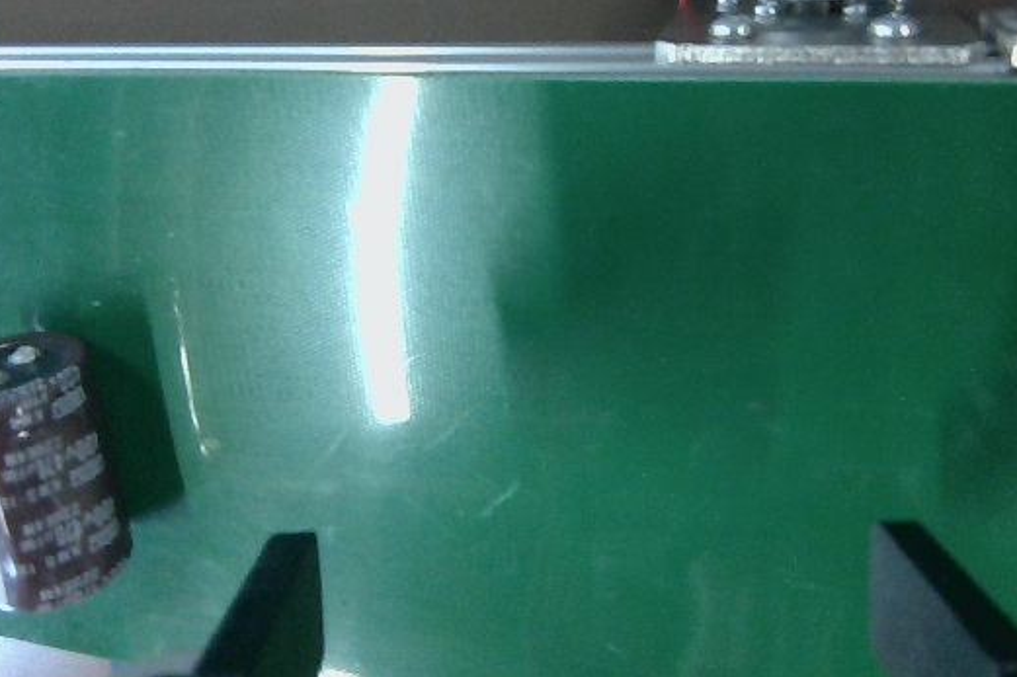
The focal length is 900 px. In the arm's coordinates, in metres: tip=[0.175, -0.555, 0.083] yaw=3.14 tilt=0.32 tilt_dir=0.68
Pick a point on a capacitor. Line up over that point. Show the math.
Capacitor: at (16, 422)
Where the gripper would land: (603, 498)
Error right in the image ≈ -0.111 m
Error up in the image ≈ 0.015 m
Image right, in the arm's axes = (cos(yaw), sin(yaw)) = (cos(3.14), sin(3.14)) = (-1.000, 0.002)
Image up, in the arm's axes = (-sin(yaw), cos(yaw)) = (-0.002, -1.000)
Move = error right · image right + error up · image up = -0.111 · (-1.000, 0.002) + 0.015 · (-0.002, -1.000) = (0.111, -0.015) m
Target = tip + move = (0.175, -0.555) + (0.111, -0.015) = (0.286, -0.570) m
Distance to move = √(0.111² + (-0.015)²) = 0.112 m
Already lined up (within 0.02 m)? 0.112 ≥ 0.02, so no
